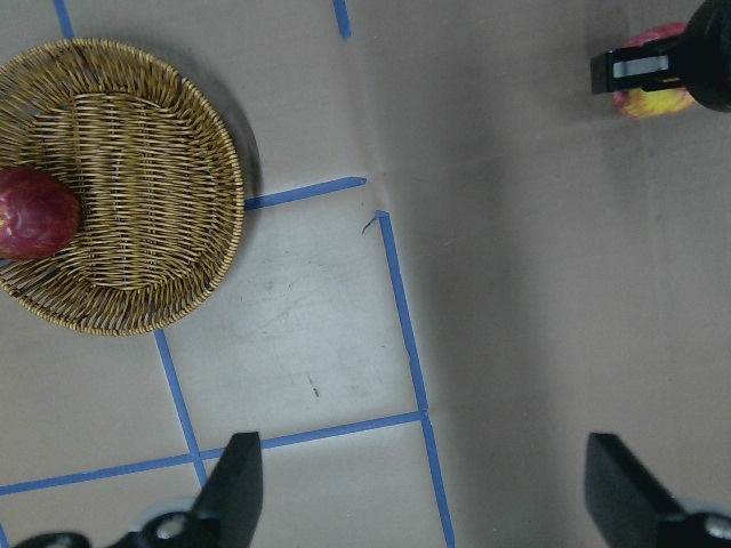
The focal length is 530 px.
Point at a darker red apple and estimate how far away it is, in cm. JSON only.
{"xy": [39, 208], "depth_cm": 42.5}
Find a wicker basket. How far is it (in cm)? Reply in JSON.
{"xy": [99, 114], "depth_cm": 46.4}
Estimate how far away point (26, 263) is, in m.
0.48
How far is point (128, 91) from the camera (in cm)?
46.0
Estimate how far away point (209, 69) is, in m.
0.46
